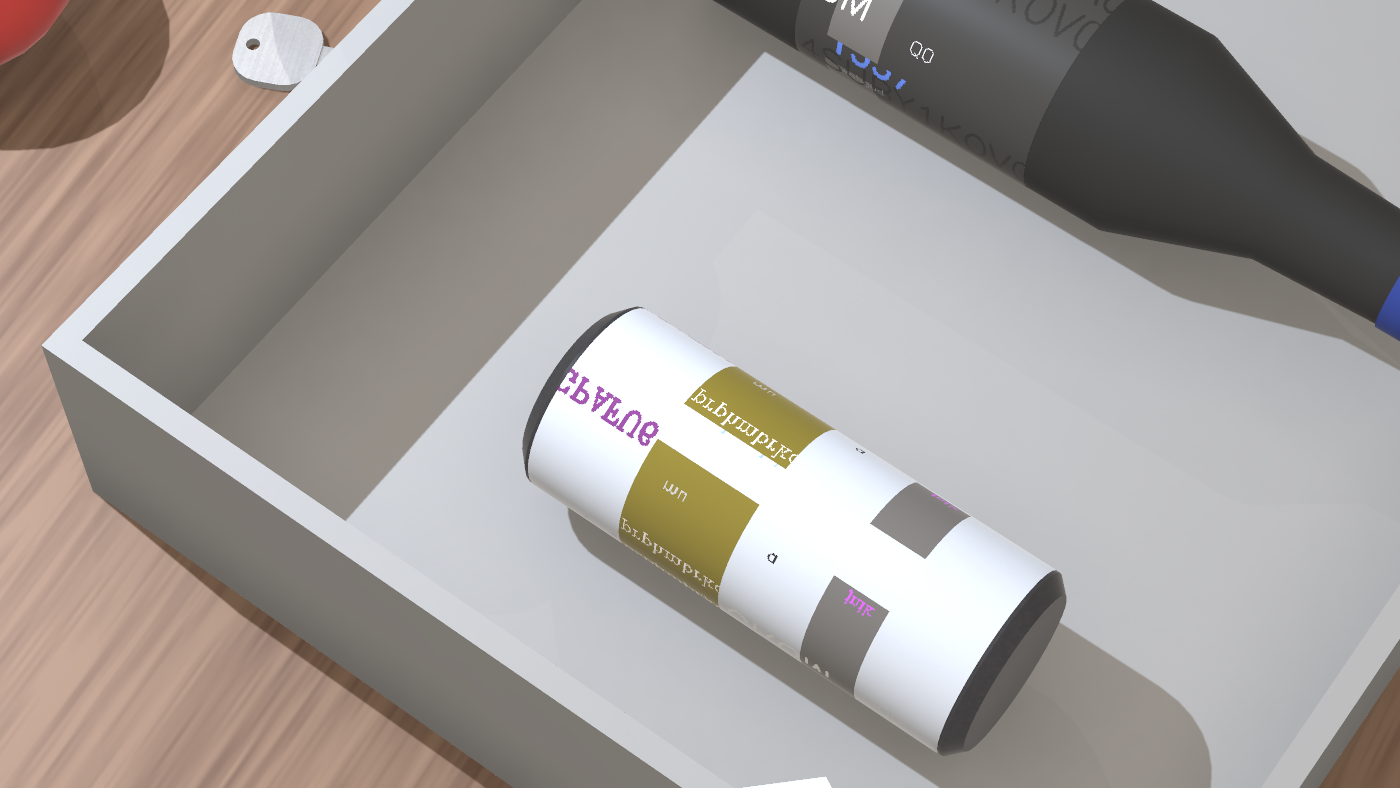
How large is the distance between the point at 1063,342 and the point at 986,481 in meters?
0.048

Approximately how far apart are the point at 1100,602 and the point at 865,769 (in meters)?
0.077

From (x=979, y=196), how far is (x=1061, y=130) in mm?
50

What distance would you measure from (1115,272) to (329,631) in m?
0.237

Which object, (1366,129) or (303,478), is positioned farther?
(1366,129)

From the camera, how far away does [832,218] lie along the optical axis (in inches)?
31.92

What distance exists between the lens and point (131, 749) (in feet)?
2.406

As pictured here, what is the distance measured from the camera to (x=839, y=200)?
2.670ft

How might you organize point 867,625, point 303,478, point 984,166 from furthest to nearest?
point 984,166 > point 303,478 > point 867,625

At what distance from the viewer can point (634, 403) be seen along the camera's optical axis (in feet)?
2.365

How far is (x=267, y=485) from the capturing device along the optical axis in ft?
2.251

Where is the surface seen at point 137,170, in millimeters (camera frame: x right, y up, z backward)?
(-156, 62, -819)

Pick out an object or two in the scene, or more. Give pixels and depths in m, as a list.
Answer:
- key (278,51): 0.836 m

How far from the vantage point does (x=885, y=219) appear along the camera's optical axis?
0.811 metres

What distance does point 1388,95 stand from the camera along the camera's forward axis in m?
0.834

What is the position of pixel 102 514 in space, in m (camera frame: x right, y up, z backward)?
(-0.155, -0.031, -0.766)

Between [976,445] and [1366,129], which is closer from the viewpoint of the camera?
[976,445]

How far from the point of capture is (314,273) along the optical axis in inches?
31.27
